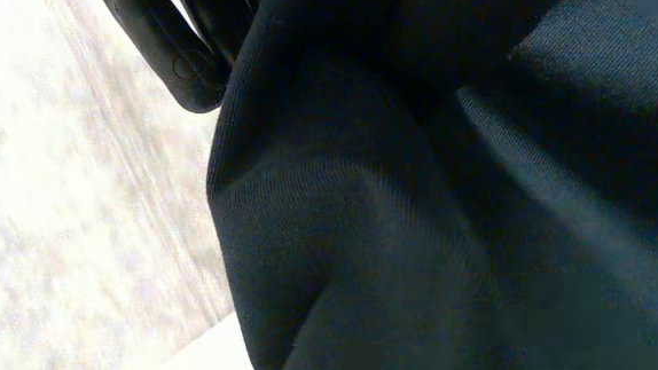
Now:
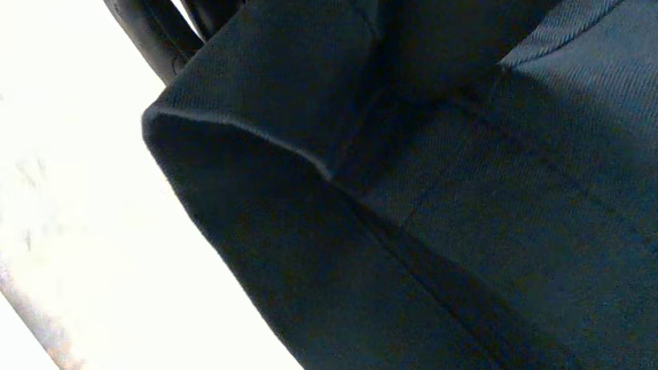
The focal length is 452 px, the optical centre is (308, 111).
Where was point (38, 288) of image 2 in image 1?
out of view
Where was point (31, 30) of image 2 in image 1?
out of view
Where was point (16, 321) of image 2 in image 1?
out of view
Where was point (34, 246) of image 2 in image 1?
out of view
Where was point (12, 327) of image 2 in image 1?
out of view
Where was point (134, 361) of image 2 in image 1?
out of view
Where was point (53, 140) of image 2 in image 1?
out of view
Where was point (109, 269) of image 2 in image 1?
out of view
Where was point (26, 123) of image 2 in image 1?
out of view
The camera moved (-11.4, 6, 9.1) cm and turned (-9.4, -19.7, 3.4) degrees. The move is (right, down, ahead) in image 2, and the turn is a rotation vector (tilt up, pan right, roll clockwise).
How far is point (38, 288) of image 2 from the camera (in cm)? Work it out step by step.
Same point in image 1: out of view, so can't triangulate
Estimated depth: about 56.2 cm
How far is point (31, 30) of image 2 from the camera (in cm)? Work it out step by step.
Same point in image 1: out of view, so can't triangulate
Estimated depth: about 54.1 cm
